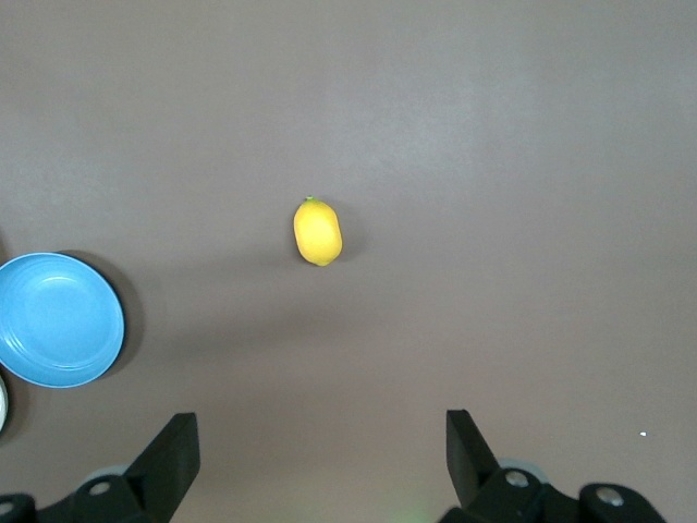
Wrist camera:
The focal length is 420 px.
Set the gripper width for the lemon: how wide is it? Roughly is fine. 6 centimeters
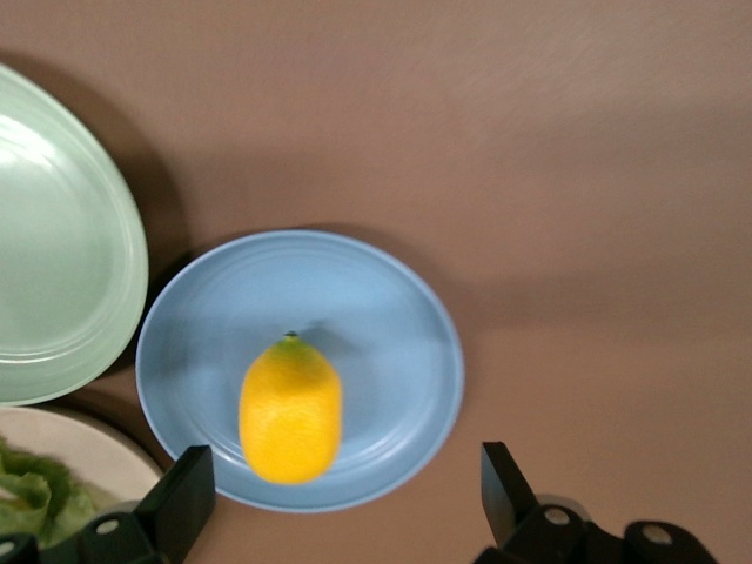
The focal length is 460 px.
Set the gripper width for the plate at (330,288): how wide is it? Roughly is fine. 20 centimeters
